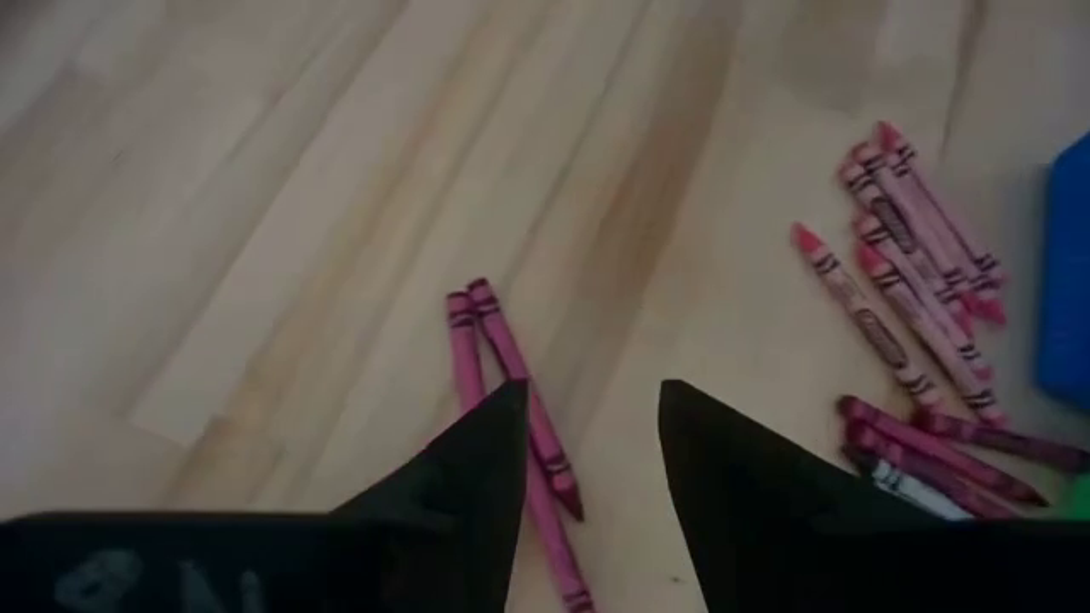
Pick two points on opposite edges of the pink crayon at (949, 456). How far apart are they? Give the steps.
Actual size ~ 9.5 cm
Edge pixels: (838, 401), (1047, 505)
Size in the image = sqrt((1047 - 838)**2 + (505 - 401)**2) = 233 px
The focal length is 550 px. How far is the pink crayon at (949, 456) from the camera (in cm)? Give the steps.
Depth = focal length * actual size / size in the image = 550 * 9.5 / 233 = 22.4 cm
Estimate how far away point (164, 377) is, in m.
0.182
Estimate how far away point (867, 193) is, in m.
0.247
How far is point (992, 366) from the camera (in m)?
0.237
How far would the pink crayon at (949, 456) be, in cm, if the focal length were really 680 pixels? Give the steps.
Depth = focal length * actual size / size in the image = 680 * 9.5 / 233 = 27.7 cm
